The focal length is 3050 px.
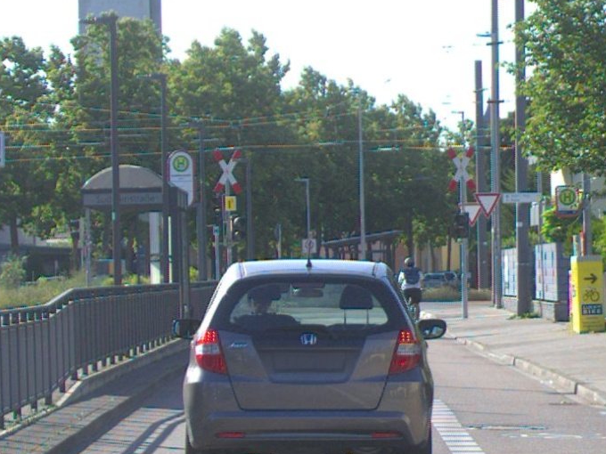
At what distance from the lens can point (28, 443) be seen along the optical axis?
23.2 meters

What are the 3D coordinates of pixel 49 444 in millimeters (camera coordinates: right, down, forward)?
(-1933, 1646, 23281)

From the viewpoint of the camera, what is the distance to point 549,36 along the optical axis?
4963cm

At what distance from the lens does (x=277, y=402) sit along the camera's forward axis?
19539 millimetres

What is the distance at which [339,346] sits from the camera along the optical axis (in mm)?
19481

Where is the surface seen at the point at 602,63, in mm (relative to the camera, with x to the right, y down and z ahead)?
(4819, -2616, 49095)

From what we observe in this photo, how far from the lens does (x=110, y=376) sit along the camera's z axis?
32.8 m

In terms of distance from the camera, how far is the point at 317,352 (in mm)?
19513

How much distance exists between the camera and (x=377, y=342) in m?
19.5

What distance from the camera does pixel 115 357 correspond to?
33.8 m

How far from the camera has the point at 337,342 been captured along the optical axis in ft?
64.1
